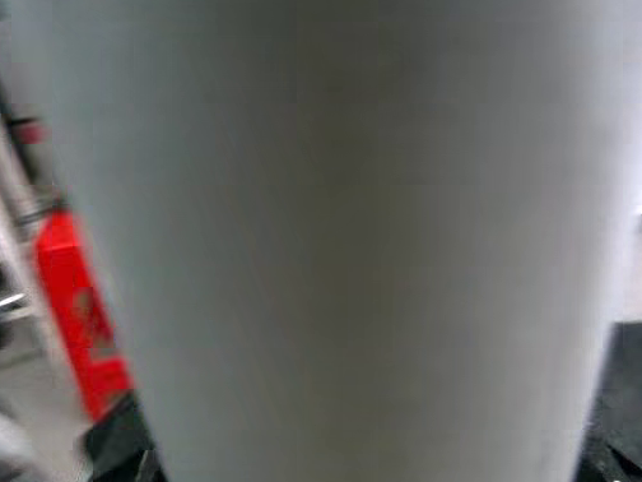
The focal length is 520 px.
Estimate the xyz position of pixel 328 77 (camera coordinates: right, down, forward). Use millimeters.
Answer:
(0, -12, 39)

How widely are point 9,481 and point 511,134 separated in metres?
0.245

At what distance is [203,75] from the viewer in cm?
4.0

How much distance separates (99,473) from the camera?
6.3 centimetres

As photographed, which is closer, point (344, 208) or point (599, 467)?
point (344, 208)

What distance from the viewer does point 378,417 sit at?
0.050 m

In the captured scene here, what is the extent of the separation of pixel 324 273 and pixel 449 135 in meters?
0.015

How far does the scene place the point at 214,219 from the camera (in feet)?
0.140

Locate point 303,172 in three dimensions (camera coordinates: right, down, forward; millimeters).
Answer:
(-1, -5, 41)

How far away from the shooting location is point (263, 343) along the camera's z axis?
0.156 ft

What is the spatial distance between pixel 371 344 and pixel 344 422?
0.010 m

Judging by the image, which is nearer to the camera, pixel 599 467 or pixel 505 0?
pixel 505 0

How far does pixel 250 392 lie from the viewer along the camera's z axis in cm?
5.1

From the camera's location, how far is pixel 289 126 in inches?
1.58

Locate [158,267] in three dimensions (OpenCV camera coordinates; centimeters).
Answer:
(-1.5, 0.2, 4.7)

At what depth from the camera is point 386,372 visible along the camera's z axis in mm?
47

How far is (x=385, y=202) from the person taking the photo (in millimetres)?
41

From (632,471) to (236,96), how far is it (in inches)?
2.67

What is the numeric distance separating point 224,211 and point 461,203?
0.74 inches
